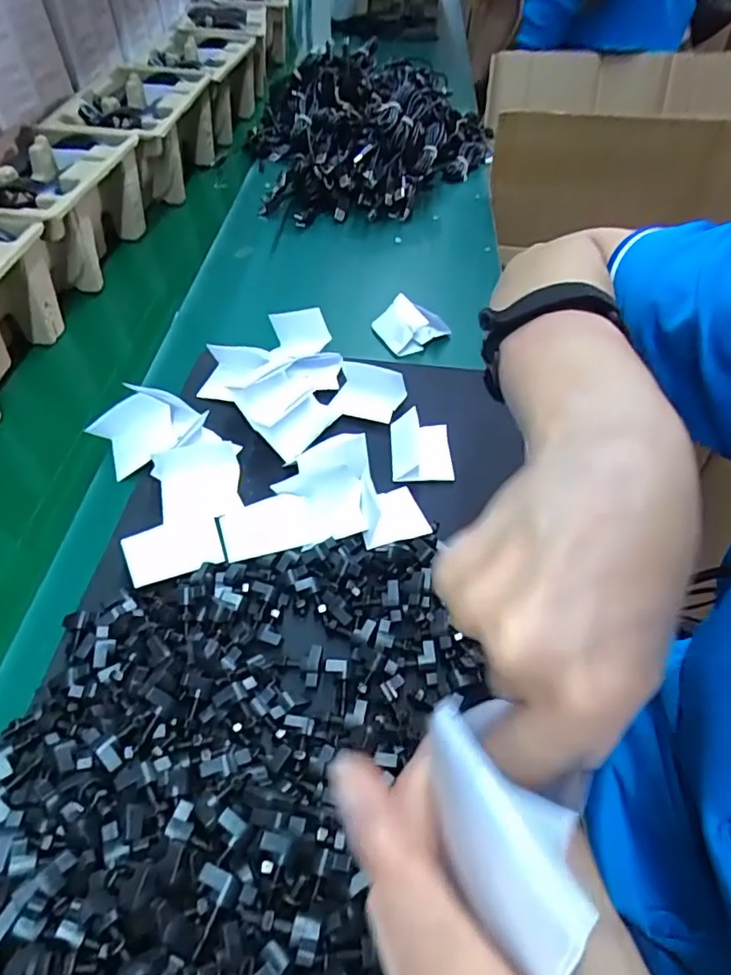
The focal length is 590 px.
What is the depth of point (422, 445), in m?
0.47
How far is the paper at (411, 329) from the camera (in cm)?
60.5
